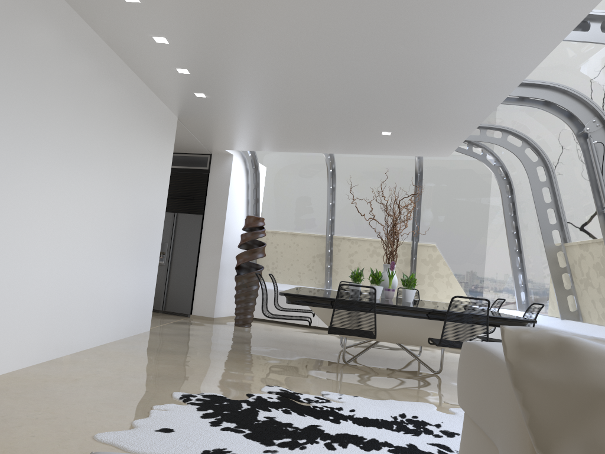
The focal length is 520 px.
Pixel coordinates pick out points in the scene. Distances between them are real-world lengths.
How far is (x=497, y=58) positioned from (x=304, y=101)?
227 centimetres

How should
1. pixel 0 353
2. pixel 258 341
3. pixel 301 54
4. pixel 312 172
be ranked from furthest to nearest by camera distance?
pixel 312 172, pixel 258 341, pixel 301 54, pixel 0 353

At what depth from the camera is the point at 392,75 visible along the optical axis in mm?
4948

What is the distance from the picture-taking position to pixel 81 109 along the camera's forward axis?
4583mm

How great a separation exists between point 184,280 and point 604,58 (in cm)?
699

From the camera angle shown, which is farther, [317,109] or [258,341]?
[258,341]

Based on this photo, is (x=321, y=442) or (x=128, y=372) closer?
(x=321, y=442)

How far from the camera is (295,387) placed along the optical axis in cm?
444

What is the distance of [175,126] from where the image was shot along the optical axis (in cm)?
713

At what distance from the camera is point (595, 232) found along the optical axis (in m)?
6.28

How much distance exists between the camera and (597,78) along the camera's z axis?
5137mm

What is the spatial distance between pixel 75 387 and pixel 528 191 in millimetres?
6863

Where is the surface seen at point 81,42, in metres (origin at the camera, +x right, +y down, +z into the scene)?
(-1.88, -1.57, 4.46)

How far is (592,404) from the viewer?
0.61 m

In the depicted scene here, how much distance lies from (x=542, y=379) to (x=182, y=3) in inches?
158

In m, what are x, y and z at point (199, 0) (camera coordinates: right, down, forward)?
(-0.77, -1.69, 3.91)

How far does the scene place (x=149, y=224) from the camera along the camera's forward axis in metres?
6.54

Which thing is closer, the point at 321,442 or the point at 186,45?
the point at 321,442

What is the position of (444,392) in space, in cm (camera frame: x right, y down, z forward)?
(133, 155, 490)

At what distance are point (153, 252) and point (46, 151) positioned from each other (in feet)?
9.25

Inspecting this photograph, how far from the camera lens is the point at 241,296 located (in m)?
8.51

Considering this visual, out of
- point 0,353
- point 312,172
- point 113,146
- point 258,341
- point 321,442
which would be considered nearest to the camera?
point 321,442

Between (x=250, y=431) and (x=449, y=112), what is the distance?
413 cm
